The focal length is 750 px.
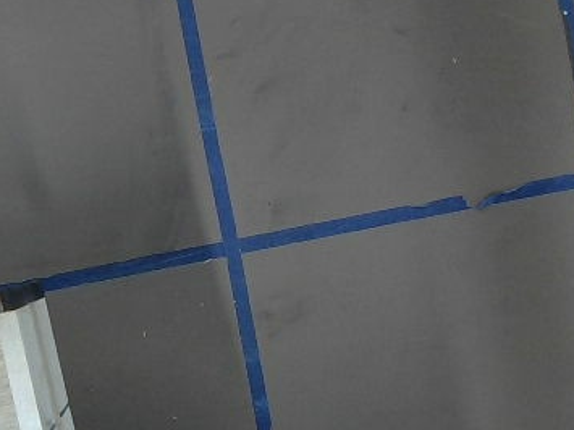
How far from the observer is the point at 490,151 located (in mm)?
502

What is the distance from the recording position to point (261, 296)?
0.49 meters

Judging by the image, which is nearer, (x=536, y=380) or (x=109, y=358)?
(x=109, y=358)

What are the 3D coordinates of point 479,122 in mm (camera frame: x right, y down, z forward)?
(123, -60, 499)

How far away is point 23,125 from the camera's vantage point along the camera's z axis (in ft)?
1.50

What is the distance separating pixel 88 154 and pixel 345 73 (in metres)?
0.17

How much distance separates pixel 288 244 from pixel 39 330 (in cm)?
19.0

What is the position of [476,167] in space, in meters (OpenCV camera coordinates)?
(0.121, -0.031, 0.501)

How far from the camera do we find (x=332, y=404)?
0.50m

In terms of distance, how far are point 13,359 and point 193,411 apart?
197 mm

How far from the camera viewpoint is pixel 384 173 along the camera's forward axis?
492mm

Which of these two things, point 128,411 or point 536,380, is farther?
point 536,380

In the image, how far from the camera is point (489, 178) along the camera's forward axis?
50.3 cm

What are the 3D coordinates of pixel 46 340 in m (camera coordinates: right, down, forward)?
(-0.115, 0.060, 0.351)

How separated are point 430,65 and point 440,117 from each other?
34 millimetres

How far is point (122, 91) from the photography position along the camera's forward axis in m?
0.46

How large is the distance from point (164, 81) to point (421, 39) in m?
0.17

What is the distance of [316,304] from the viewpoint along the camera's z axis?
1.615 ft

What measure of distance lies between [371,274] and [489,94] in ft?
0.45

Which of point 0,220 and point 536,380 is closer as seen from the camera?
point 0,220

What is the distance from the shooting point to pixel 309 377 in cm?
49.5
